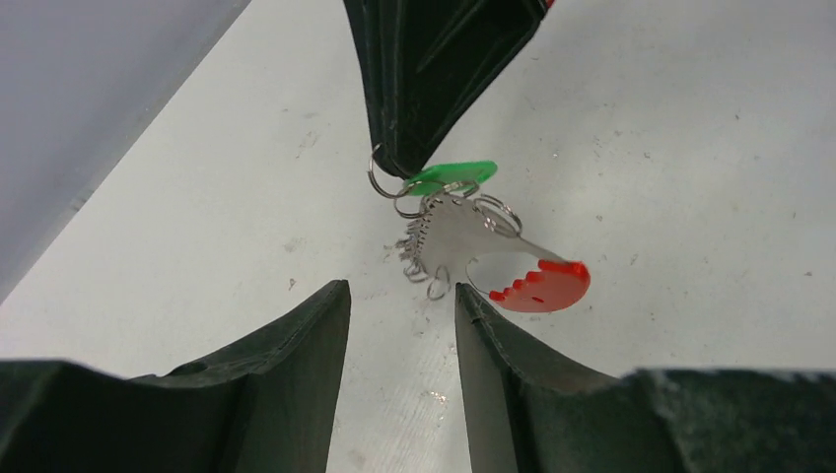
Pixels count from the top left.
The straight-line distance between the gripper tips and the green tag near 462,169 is 6 cm.
